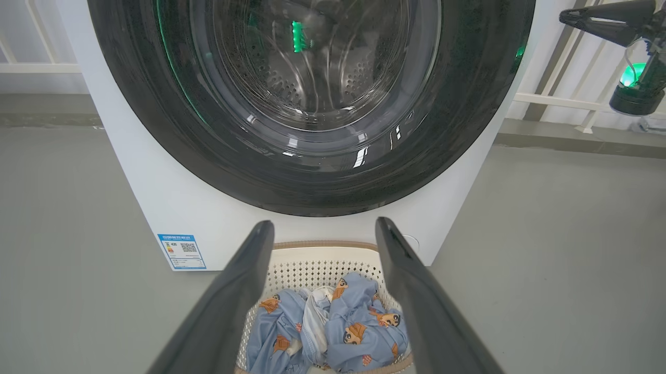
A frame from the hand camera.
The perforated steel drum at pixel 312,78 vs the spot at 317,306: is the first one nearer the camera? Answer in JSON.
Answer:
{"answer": true}
